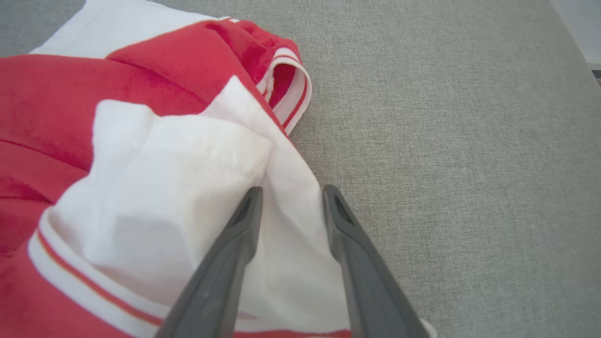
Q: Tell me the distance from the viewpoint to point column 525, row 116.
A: I'd estimate 6 in.
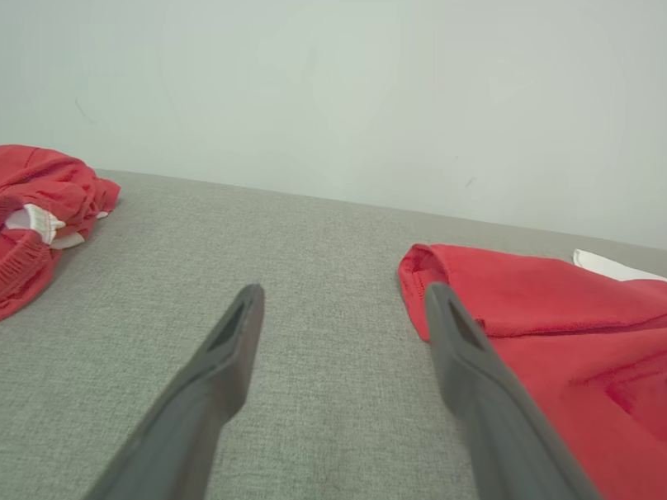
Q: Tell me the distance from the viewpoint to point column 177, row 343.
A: I'd estimate 9 in.
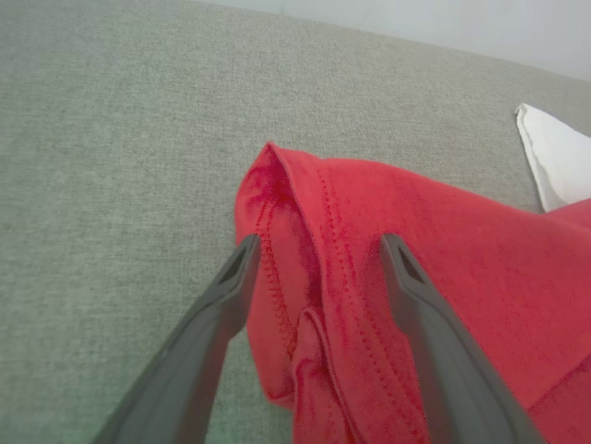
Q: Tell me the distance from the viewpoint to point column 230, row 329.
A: I'd estimate 3 in.
